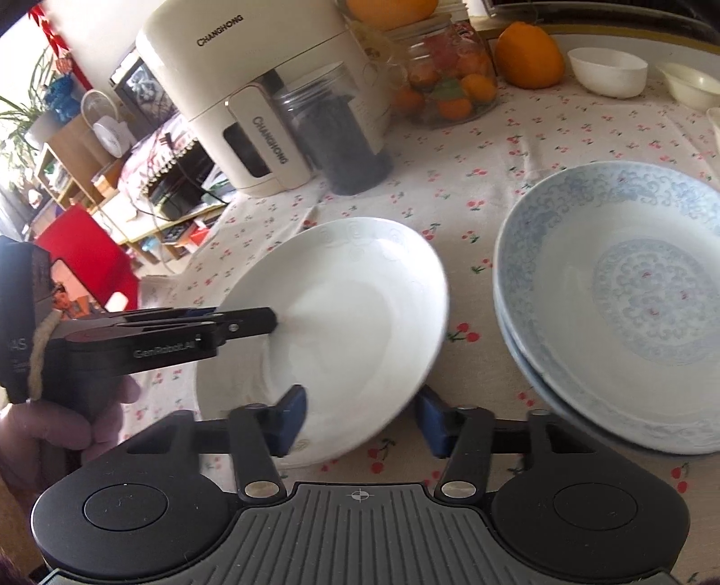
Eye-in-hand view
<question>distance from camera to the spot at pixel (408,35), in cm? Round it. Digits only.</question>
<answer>26</answer>
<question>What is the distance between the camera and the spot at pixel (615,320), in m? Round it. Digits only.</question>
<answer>0.13</answer>
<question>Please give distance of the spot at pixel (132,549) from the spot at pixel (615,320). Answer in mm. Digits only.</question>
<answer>196</answer>
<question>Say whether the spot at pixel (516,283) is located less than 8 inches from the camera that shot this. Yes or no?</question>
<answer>yes</answer>
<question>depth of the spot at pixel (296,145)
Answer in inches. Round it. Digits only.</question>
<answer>11</answer>
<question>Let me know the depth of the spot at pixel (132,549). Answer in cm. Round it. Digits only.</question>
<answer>3</answer>
